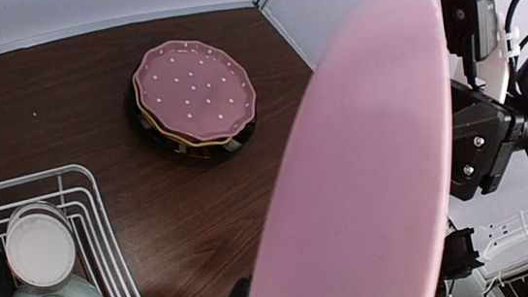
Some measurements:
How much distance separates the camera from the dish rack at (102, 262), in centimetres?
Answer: 33.4 cm
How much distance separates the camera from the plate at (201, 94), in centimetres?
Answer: 50.2 cm
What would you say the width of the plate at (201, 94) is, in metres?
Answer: 0.194 m
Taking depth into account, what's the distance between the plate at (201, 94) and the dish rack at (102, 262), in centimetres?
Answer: 28.7 cm
